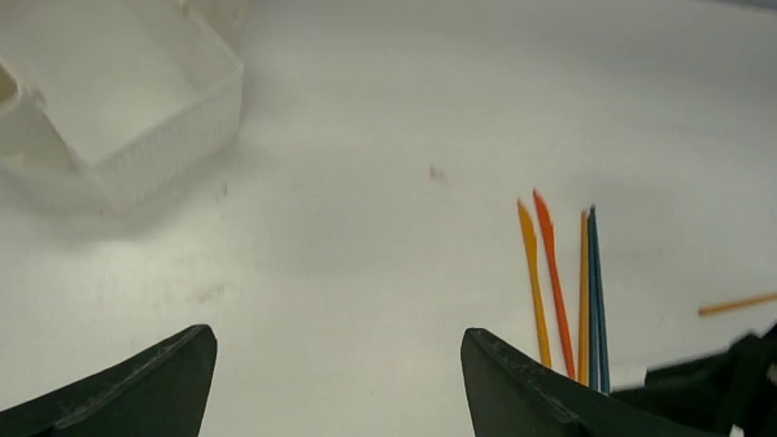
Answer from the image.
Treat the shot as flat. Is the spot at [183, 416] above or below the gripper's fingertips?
In the shot, the spot at [183, 416] is below the gripper's fingertips.
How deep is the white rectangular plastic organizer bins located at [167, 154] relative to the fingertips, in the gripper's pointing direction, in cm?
21.3 centimetres in the pointing direction.
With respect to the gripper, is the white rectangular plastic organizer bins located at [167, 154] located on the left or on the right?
Left for the white rectangular plastic organizer bins located at [167, 154].
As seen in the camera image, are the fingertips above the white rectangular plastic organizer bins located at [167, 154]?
No.
